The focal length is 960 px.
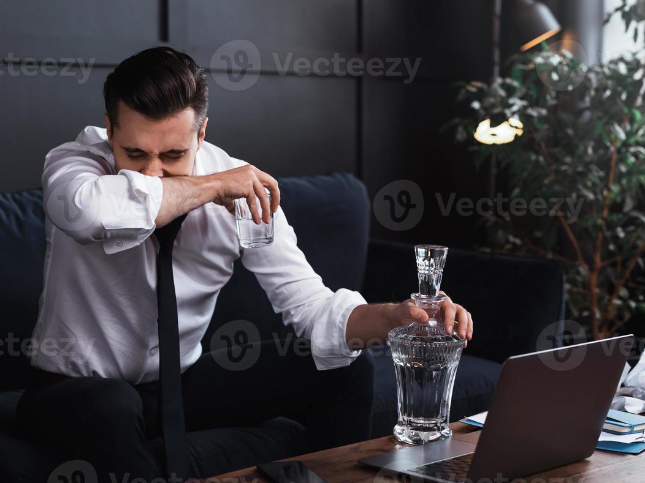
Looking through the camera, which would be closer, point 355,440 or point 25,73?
point 355,440

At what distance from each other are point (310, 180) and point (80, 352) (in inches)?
44.3

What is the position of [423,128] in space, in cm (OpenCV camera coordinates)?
(40, -44, 377)

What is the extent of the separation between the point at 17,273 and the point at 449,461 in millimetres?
1202

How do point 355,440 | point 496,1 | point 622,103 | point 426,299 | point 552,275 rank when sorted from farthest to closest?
point 496,1 > point 622,103 > point 552,275 > point 355,440 > point 426,299

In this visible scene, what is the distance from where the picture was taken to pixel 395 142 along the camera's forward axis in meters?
3.68

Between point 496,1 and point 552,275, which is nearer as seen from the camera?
point 552,275

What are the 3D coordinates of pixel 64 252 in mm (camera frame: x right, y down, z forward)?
(-492, 21, 1806)

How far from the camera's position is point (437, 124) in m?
3.82

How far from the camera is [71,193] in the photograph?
1.64 meters

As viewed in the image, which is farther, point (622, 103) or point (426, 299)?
point (622, 103)

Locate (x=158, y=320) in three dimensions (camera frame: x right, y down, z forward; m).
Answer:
(-0.29, 0.14, 1.67)

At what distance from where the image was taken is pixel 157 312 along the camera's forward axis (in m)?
1.75

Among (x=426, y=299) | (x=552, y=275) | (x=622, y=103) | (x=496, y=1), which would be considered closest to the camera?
(x=426, y=299)

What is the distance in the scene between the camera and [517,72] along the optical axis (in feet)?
11.1

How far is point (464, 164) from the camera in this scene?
3.94 metres

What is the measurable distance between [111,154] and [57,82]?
37.0 inches

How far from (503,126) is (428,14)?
80 cm

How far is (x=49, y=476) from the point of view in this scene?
5.35ft

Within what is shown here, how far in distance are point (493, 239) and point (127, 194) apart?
206cm

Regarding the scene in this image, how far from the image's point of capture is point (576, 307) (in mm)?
3364

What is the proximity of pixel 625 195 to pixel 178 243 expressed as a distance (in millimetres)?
1910

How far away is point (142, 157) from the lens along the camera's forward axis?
5.72 ft
